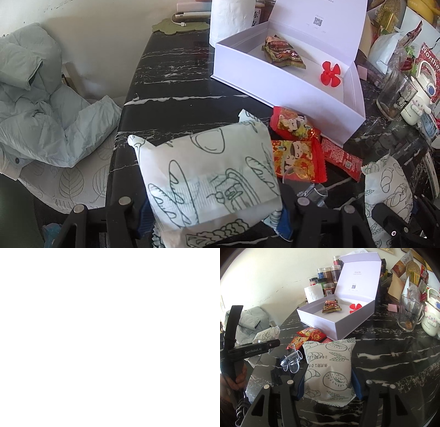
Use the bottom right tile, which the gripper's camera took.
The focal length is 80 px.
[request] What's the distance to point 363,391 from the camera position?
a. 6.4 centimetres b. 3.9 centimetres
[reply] a
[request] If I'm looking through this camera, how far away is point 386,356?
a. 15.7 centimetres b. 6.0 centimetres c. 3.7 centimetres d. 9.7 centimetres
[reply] a
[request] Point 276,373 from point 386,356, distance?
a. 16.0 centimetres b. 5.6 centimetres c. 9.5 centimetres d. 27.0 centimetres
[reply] d
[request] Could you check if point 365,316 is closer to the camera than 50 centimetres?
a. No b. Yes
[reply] b
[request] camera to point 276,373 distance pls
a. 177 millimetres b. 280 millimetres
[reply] a
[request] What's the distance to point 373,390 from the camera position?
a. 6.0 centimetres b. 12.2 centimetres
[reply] a
